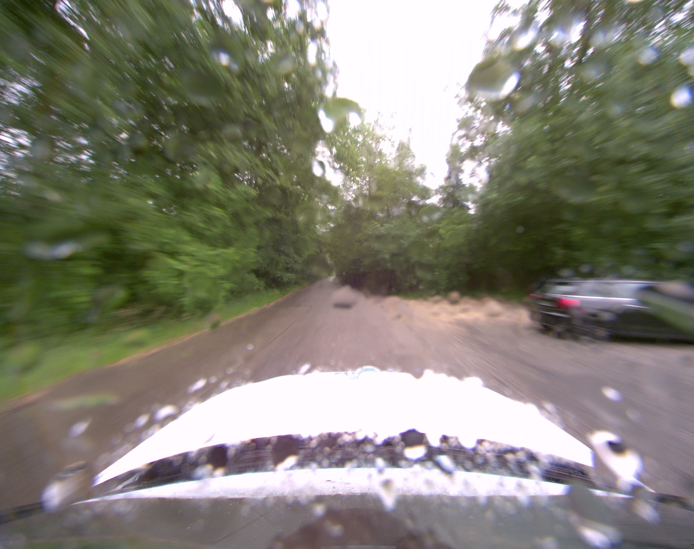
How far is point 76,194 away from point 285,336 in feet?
17.3

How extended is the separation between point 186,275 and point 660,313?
10.8m

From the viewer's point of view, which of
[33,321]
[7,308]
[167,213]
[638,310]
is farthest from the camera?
[167,213]

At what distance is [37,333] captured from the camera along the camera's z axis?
4934 millimetres

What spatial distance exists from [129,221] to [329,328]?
5.56 metres

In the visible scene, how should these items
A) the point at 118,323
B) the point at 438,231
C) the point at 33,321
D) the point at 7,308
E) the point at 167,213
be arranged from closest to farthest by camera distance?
the point at 7,308 < the point at 33,321 < the point at 118,323 < the point at 167,213 < the point at 438,231

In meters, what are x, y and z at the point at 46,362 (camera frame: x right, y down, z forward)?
(-4.74, 1.37, 4.03)

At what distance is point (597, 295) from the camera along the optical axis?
594cm

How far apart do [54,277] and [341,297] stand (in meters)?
12.7

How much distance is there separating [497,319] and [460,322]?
1.38 meters

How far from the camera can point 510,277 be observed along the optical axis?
1812 centimetres

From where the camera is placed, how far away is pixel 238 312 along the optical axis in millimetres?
10115

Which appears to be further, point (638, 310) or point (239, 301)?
point (239, 301)

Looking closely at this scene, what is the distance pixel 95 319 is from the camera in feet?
20.1

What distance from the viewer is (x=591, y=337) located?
18.8ft

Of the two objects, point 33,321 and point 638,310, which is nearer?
point 33,321

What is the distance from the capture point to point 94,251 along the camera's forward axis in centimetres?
603

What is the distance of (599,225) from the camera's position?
10591 millimetres

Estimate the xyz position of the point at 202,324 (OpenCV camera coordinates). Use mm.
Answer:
(-4317, 1454, 7474)

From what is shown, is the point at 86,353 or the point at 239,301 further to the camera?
the point at 239,301

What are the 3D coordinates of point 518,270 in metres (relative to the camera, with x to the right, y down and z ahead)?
(12.22, -0.16, 19.05)

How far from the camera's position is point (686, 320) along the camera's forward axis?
5517mm

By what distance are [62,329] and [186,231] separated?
410cm
